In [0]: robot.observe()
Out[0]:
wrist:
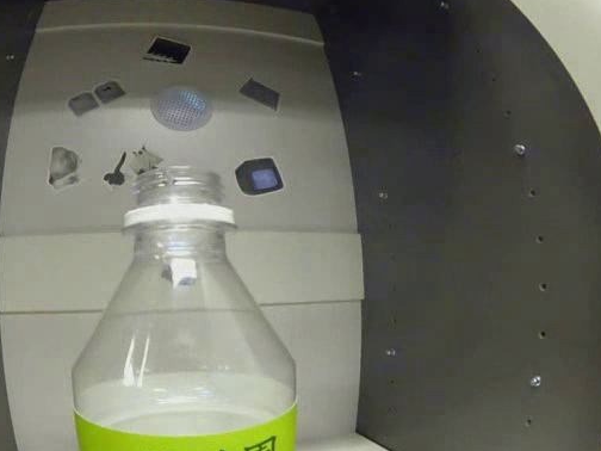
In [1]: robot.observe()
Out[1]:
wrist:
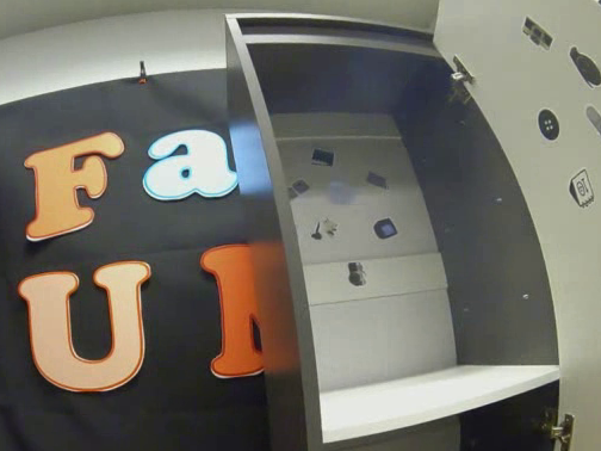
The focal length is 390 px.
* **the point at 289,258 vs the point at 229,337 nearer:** the point at 289,258
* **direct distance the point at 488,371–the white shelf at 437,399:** 17.8 cm
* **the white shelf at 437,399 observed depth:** 37.4 cm
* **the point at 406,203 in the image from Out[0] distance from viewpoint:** 31.8 cm
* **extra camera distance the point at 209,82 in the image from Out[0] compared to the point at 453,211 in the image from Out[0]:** 9.9 cm
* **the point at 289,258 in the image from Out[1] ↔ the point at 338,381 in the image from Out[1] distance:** 34.3 cm
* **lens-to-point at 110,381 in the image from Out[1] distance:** 61.8 cm
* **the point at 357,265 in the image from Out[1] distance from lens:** 66.3 cm
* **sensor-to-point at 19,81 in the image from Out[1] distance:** 142.7 cm
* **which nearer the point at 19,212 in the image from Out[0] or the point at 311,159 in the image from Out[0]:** the point at 19,212 in the image from Out[0]
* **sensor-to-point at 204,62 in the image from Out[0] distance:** 37.4 cm
